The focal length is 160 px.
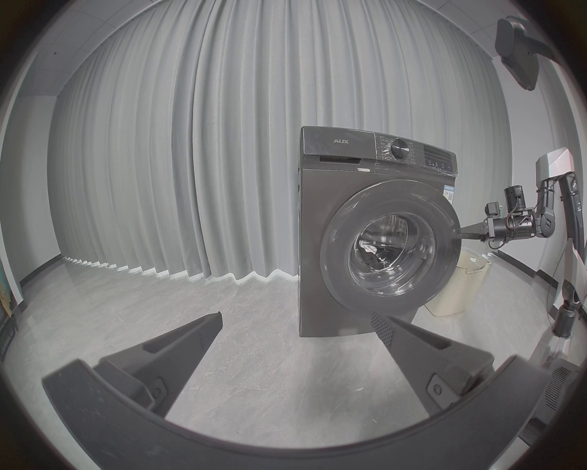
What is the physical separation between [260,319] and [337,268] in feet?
1.823

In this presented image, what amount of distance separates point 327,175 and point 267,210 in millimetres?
632

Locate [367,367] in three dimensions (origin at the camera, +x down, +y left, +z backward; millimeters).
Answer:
(555, -313, -502)

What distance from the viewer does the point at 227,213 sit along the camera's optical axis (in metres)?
0.969

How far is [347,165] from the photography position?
1.375 feet

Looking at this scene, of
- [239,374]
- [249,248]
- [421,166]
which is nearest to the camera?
[421,166]

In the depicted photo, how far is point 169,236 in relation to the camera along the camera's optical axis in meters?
1.017

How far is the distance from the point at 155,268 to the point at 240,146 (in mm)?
1222

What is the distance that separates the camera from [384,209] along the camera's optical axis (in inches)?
18.13

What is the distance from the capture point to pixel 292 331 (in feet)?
2.339

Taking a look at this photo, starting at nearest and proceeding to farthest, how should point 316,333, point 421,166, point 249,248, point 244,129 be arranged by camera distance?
point 421,166 → point 316,333 → point 244,129 → point 249,248

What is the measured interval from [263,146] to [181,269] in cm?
113.0

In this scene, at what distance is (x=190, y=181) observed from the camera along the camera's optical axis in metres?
0.860

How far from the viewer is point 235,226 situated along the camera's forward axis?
3.365 ft

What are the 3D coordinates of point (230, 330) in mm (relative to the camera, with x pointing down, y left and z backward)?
(491, 318, -704)

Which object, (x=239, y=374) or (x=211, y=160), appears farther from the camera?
(x=211, y=160)

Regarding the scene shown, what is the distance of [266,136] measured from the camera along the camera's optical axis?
2.809ft

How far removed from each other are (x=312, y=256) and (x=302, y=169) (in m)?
0.274

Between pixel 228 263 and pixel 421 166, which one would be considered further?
pixel 228 263

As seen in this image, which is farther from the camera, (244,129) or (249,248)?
(249,248)

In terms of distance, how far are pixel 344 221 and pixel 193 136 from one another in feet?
3.291

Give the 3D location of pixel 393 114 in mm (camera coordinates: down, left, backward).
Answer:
(-800, -671, -779)

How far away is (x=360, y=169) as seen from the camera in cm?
42.0
